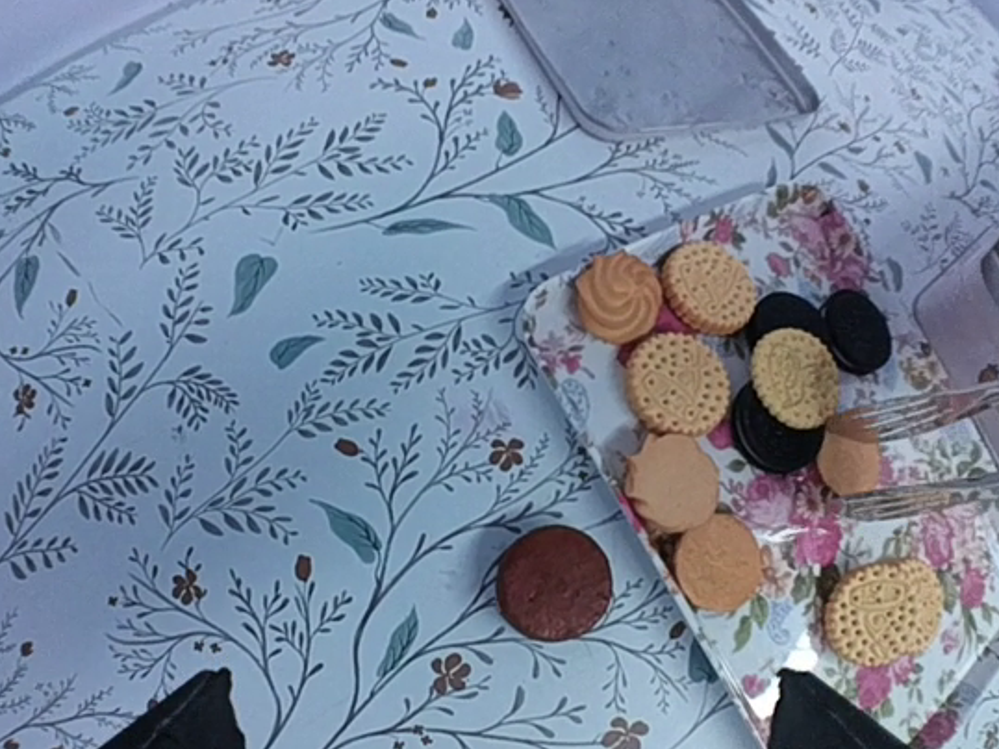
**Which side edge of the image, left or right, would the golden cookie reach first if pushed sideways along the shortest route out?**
right

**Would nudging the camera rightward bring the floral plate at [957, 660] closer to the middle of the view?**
yes

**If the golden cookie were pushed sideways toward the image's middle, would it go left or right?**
left

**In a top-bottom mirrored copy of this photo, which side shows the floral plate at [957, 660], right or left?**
right

